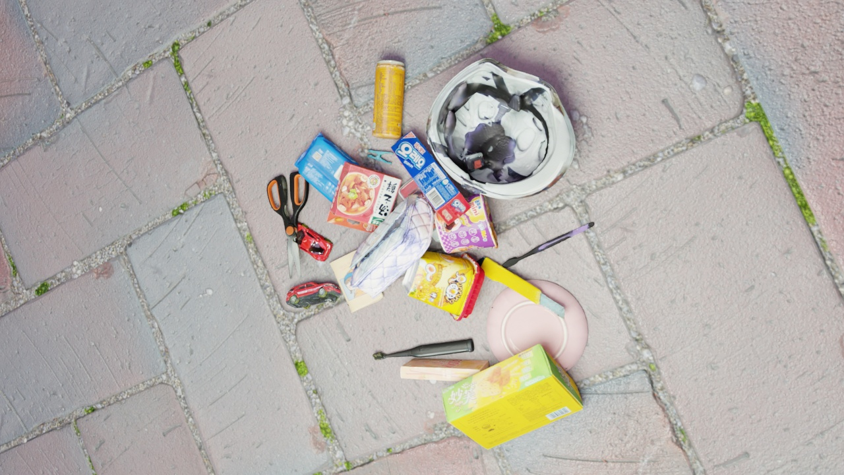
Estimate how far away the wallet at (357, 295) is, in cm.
125.2
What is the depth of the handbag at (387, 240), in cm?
114.4
